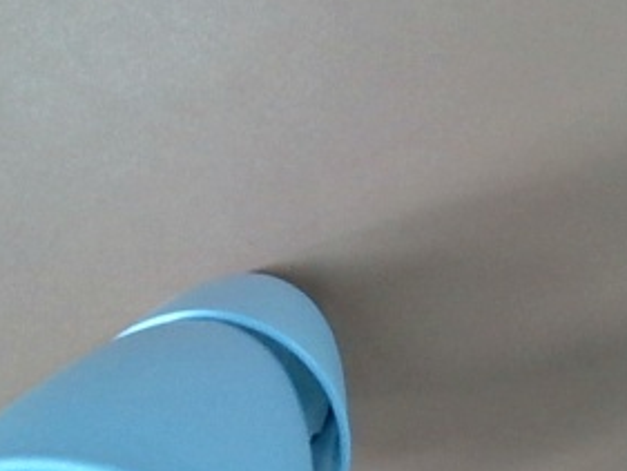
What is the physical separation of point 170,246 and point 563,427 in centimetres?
17.2

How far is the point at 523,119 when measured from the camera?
320mm

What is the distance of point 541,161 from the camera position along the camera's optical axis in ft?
1.057

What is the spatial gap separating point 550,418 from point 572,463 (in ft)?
0.072

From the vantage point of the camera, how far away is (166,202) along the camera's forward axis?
1.097 ft

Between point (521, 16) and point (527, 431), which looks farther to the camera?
point (527, 431)

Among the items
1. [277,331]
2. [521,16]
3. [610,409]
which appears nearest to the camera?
[277,331]

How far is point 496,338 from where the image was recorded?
1.097 feet

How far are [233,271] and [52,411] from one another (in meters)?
0.194

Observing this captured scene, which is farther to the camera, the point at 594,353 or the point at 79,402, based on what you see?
the point at 594,353

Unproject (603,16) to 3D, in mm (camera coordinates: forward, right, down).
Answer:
(313, 105, -79)

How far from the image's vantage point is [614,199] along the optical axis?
323mm

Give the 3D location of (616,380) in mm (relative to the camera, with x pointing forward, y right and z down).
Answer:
(334, 121, 58)

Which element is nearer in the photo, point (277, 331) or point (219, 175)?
point (277, 331)

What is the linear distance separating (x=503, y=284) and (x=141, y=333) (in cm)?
16.8

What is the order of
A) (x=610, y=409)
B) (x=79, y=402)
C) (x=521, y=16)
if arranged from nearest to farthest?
(x=79, y=402)
(x=521, y=16)
(x=610, y=409)

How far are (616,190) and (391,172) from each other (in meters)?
0.085

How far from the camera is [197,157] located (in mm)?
331

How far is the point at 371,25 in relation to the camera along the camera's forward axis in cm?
31.9

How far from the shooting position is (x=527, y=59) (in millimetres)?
317

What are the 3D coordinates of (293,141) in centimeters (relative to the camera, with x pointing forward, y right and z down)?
(32.7, -0.7, -3.4)

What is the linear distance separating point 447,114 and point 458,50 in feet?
0.077

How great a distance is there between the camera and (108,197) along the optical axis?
0.335 m
